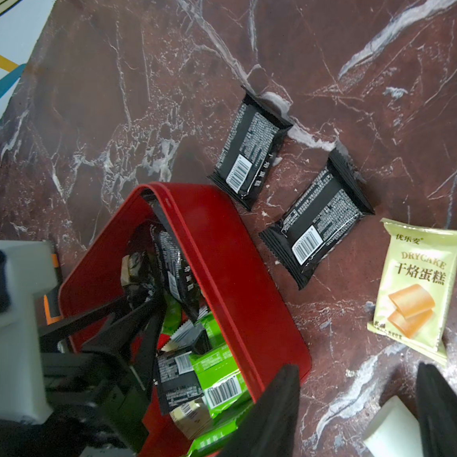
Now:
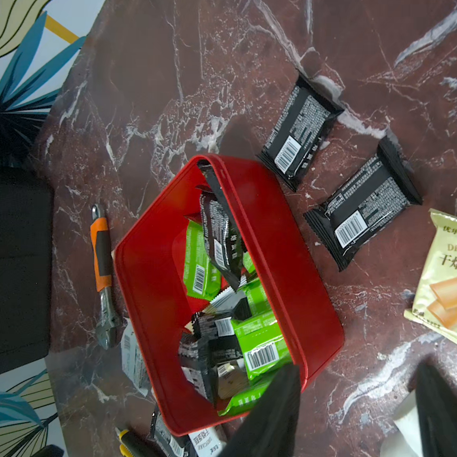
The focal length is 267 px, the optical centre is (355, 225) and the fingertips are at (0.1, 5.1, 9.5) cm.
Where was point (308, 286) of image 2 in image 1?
[269, 308]
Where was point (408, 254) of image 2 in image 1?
[367, 265]
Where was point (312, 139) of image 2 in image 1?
[262, 156]
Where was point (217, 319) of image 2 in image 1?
[176, 355]
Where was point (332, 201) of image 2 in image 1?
[287, 218]
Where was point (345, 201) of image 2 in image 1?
[300, 216]
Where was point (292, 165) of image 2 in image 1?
[244, 184]
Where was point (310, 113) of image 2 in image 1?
[259, 130]
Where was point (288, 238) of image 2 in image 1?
[244, 261]
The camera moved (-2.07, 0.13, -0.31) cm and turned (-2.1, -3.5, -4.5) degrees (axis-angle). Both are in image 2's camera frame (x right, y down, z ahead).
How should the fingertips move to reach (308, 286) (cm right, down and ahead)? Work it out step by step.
In image 1: (269, 308)
Lens distortion: small
Without the rotation = (269, 308) rotated by (2.1, 3.5, 4.5) degrees = (282, 290)
Parallax in x = 282 - 308 = -26 px
Pixels from centre = 282 - 355 = -73 px
Depth = (focal length * move right - pixels from centre * move ahead) / parallax = (267 * (-2.07) - (-73) * (-0.31)) / (-26) = (-552.69 - 22.63) / (-26) = -575.32 / (-26) = 22.1 cm
Right of the camera ≈ -3.9 cm
Down from the camera ≈ 4.8 cm
Offset = (right, down, depth) - fingertips = (-3.9, 4.8, 22.1) - (0.1, 5.1, 9.5) = (-4.0, -0.3, 12.6) cm
Is that point where the fingertips would close? no
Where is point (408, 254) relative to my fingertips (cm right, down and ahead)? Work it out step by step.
In image 1: (367, 265)
Lens distortion: small
Without the rotation = (367, 265) rotated by (2.1, 3.5, 4.5) degrees = (380, 257)
Parallax in x = 380 - 408 = -28 px
Pixels from centre = 380 - 355 = 25 px
Depth = (focal length * move right - pixels from centre * move ahead) / parallax = (267 * (-2.07) - 25 * (-0.31)) / (-28) = (-552.69 - (-7.75)) / (-28) = -544.94 / (-28) = 19.5 cm
Right of the camera = (x - centre x) * depth / focal length = (408 - 355) * 19.5 / 267 = 3.9 cm
Down from the camera = (y - centre y) * depth / focal length = (254 - 225) * 19.5 / 267 = 2.1 cm
Offset = (right, down, depth) - fingertips = (3.9, 2.1, 19.5) - (0.1, 5.1, 9.5) = (3.8, -3.0, 10.0) cm
Is that point where the fingertips would close? no
